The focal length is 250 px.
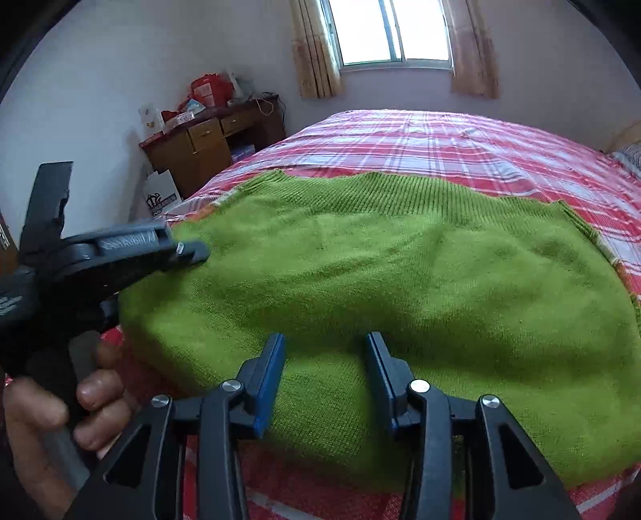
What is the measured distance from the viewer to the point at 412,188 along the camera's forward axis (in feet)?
0.753

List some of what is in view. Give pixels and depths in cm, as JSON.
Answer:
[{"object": "wooden desk", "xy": [208, 140], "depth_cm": 123.8}, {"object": "green knitted sweater", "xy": [400, 280], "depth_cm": 13.4}]

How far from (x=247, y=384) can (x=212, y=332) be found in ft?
0.187

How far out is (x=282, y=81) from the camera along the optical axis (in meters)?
1.605

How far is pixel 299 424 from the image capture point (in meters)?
0.089

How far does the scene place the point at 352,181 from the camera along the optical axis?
0.845 feet

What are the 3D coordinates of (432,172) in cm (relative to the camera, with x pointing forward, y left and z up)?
(29.0, -15.1, 14.2)

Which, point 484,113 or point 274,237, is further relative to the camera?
point 484,113

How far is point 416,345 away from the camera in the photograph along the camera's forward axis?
11.2cm

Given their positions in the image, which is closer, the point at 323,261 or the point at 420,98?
the point at 323,261

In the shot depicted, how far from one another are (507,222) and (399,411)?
19.6 centimetres

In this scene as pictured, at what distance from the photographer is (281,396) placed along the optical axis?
99 mm

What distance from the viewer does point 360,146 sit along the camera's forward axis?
1.372 feet

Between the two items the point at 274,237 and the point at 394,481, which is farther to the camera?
the point at 274,237

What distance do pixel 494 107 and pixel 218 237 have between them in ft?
7.009

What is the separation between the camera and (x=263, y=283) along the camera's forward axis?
0.481 feet

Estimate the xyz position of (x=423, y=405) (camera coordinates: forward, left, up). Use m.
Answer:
(0.069, -0.034, -0.042)

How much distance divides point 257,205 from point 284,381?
187 mm
